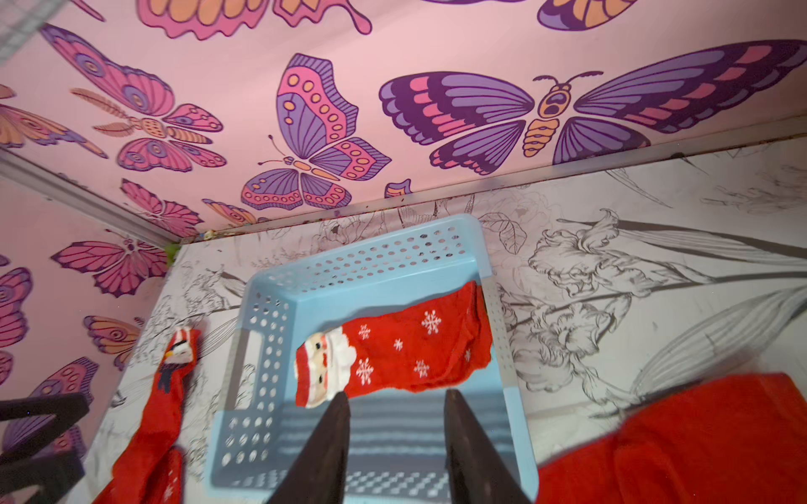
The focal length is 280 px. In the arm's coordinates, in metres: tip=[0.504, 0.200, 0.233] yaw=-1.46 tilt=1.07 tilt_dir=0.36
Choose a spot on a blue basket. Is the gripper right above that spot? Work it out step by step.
Blue basket: pixel (379, 275)
Going straight down, the gripper lands at: (491, 426)
Error right in the picture ≈ -0.112 m
Error up in the picture ≈ 0.156 m
Picture right, in the arm's axes = (cos(yaw), sin(yaw)) = (cos(-1.46), sin(-1.46)) = (0.111, -0.994)
Picture up, in the arm's axes = (-sin(yaw), cos(yaw)) = (0.994, 0.111)
Move = error right × picture right + error up × picture up = -0.112 × (0.111, -0.994) + 0.156 × (0.994, 0.111) = (0.143, 0.129) m
Target = tip + move = (0.504, 0.200) + (0.143, 0.129) = (0.647, 0.329) m
Length of the move = √(0.143² + 0.129²) = 0.193 m
Lined up (within 0.02 m)? 0.193 ≥ 0.02, so no
